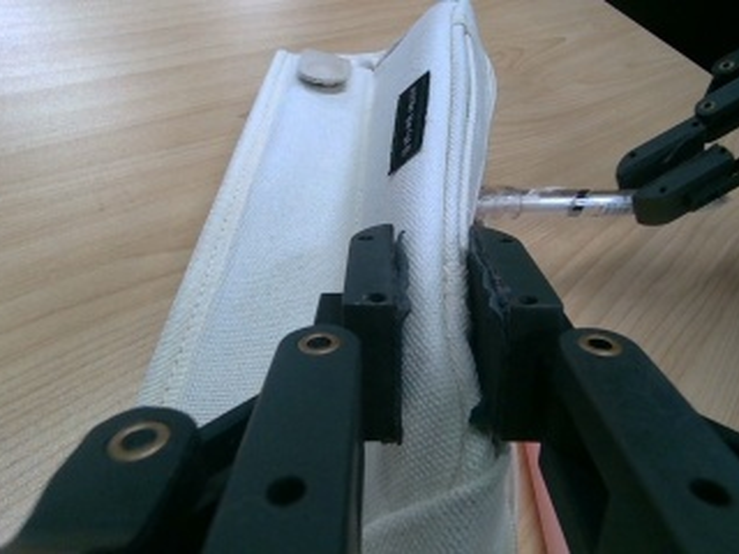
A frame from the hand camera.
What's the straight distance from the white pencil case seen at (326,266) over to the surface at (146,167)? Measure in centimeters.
9 centimetres
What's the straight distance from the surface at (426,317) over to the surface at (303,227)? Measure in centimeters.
11 centimetres
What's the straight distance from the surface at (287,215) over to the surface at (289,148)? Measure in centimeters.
4 centimetres
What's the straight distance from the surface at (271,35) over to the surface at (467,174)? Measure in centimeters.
22 centimetres
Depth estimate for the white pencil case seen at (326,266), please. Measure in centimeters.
20 centimetres
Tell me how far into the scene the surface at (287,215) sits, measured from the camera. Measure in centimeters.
21 centimetres
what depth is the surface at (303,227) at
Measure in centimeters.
21 centimetres
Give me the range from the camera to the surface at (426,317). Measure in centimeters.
10 centimetres
